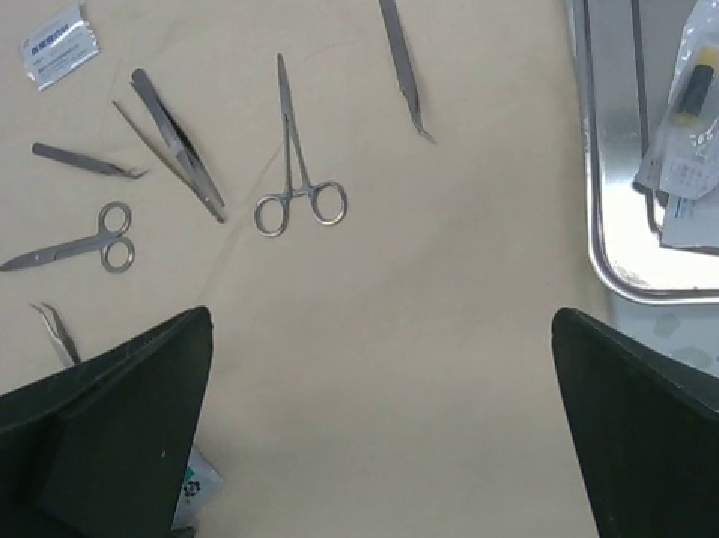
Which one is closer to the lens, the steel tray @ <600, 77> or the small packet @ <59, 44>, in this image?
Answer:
the steel tray
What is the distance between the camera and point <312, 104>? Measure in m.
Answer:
0.393 m
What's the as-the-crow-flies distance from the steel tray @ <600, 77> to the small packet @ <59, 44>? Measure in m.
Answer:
0.410 m
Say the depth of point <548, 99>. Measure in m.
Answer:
0.337 m
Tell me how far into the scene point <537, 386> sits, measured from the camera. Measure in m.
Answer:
0.326 m
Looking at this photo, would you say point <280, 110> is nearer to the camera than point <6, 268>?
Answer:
yes
